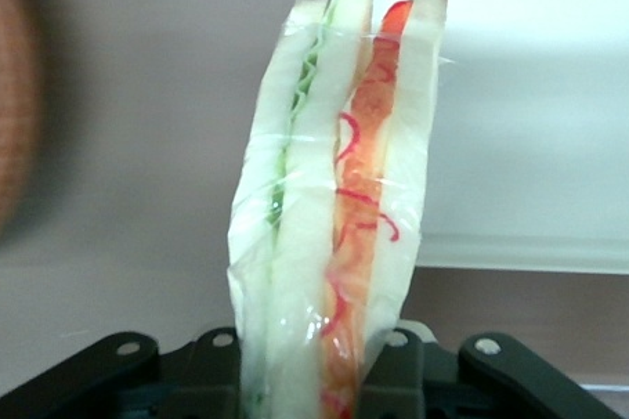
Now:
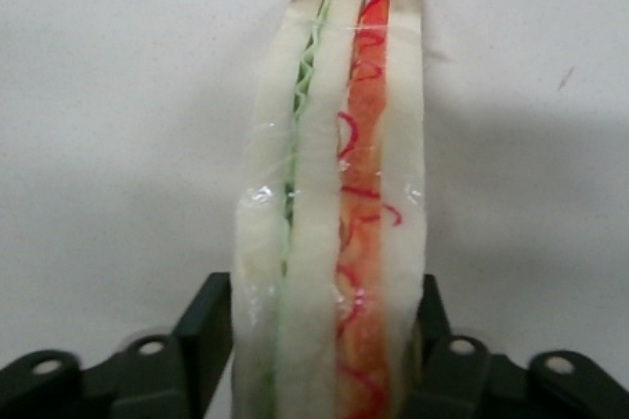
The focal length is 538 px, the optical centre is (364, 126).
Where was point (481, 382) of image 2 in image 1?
on the gripper
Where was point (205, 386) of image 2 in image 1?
on the gripper
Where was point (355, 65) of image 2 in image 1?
moved
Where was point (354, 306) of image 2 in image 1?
moved
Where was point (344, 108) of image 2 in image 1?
moved
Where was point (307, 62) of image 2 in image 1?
moved
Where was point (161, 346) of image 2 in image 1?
on the gripper
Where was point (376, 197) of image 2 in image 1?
moved
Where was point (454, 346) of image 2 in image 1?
on the gripper
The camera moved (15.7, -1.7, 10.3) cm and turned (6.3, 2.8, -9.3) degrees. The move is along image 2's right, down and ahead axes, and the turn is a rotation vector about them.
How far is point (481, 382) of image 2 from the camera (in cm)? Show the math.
Match in image 1: it moves with the camera, so can't triangulate
Depth ~ 10.3 cm
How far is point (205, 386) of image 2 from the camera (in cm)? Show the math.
Match in image 1: it moves with the camera, so can't triangulate
Depth ~ 12.8 cm
